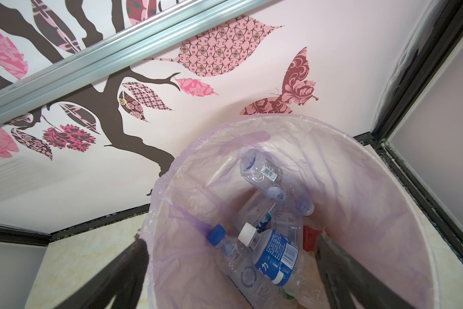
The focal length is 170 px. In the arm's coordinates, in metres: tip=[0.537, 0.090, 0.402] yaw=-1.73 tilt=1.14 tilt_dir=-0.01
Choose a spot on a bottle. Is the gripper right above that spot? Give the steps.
Bottle: pixel (285, 264)
Where the gripper would land: (271, 271)
Gap right in the picture ~ 0.022 m
Gap up in the picture ~ 0.008 m
Picture right, in the arm's axes = (cos(yaw), sin(yaw)) = (cos(-1.73), sin(-1.73)) = (-0.159, -0.987)
Picture up, in the arm's axes = (-sin(yaw), cos(yaw)) = (0.987, -0.159)
Move = gap right * picture right + gap up * picture up = 0.022 * (-0.159, -0.987) + 0.008 * (0.987, -0.159) = (0.004, -0.023) m
New position = tip + move = (0.537, 0.090) + (0.004, -0.023) = (0.541, 0.067) m
Length of the move = sqrt(0.004**2 + (-0.023)**2) = 0.023 m
Lined up (within 0.02 m)? 0.023 >= 0.02, so no
